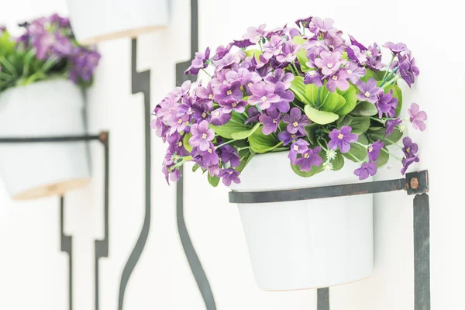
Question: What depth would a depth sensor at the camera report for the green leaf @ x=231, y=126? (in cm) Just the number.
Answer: 84.2

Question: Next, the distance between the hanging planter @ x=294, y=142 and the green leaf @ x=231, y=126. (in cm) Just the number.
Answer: 6.5

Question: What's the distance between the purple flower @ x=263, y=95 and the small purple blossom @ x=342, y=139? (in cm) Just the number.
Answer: 8.0

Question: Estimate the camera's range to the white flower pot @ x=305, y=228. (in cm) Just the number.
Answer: 85.7

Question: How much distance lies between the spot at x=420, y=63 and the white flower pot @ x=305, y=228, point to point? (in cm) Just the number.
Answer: 19.6

